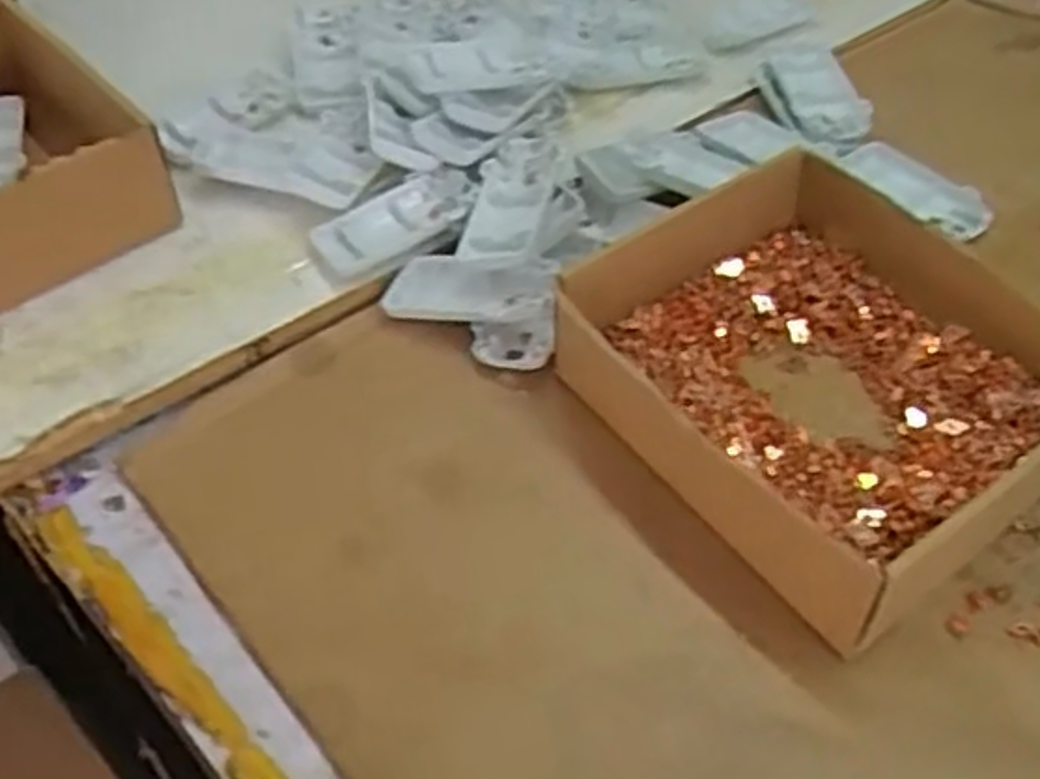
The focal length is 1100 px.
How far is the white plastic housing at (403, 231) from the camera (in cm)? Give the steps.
Endpoints: (325, 267), (474, 184)
Actual span ≈ 9.8 cm
Span in the image = sqrt((474 - 325)^2 + (267 - 184)^2) = 171 px
Distance = focal length * actual span / span in the image = 1100 * 9.8 / 171 = 63.0 cm
